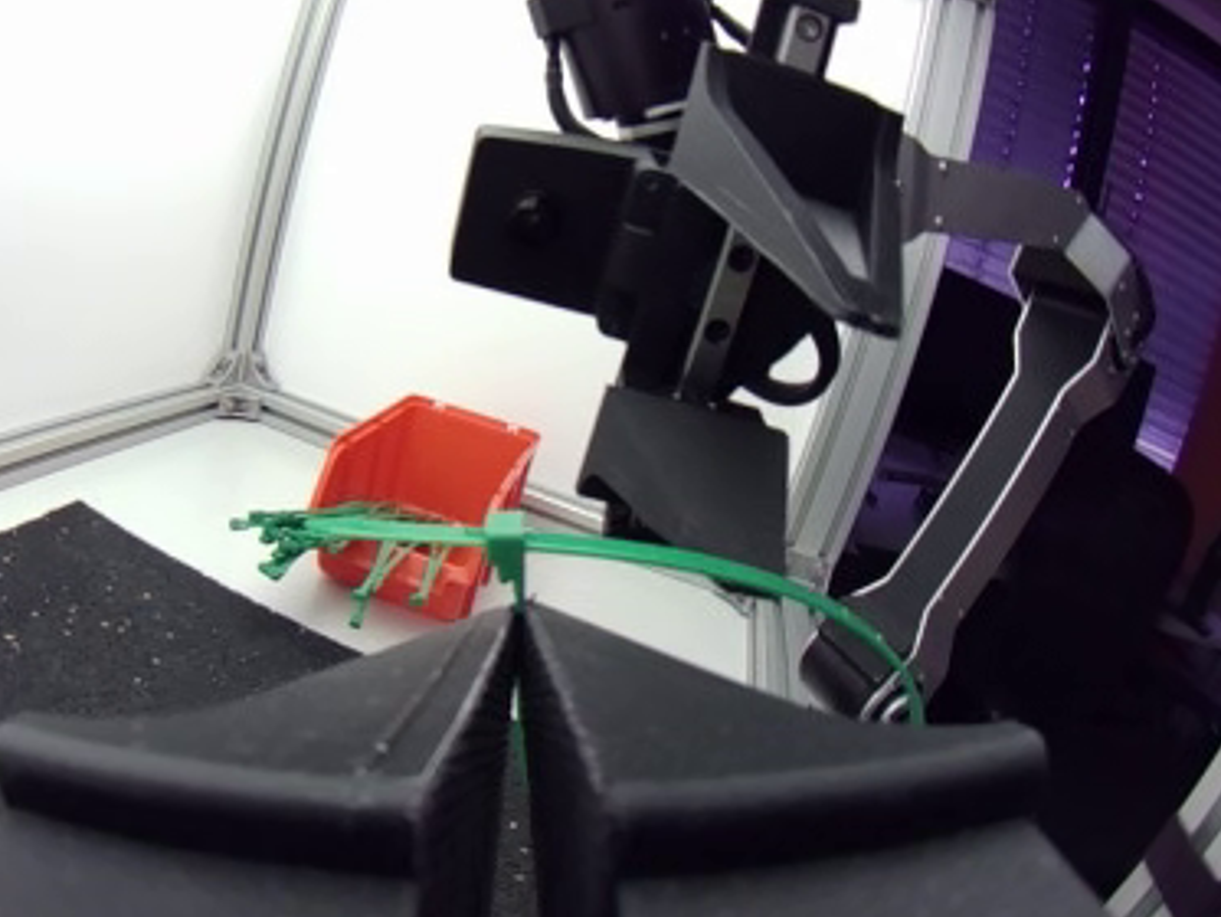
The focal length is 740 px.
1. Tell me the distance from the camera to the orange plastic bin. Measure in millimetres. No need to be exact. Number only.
747
